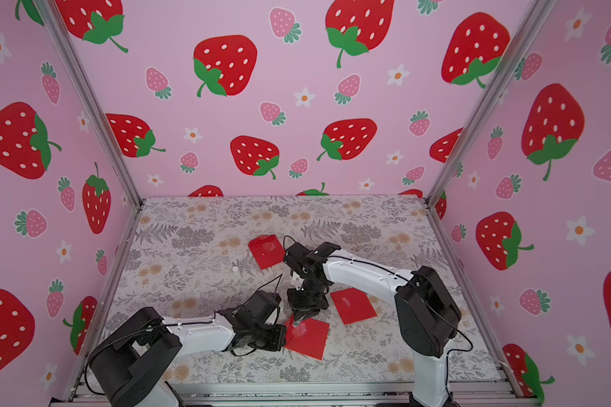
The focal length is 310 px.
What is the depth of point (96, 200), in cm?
100.0
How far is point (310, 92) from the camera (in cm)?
94.8
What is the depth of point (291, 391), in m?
0.82
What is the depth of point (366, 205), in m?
1.23
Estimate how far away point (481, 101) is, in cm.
94.6
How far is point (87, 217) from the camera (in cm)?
94.5
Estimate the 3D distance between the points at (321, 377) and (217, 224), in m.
0.63
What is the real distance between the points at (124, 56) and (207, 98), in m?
0.24
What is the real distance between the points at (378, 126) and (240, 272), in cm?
67.1
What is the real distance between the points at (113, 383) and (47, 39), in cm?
84.5
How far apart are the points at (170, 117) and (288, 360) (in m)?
0.83
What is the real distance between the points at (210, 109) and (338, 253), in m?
0.62
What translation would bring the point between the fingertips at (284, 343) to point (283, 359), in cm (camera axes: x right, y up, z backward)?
-0.5, -3.6, 2.2
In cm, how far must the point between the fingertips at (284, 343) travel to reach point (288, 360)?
4.6
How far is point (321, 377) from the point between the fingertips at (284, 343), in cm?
13.0
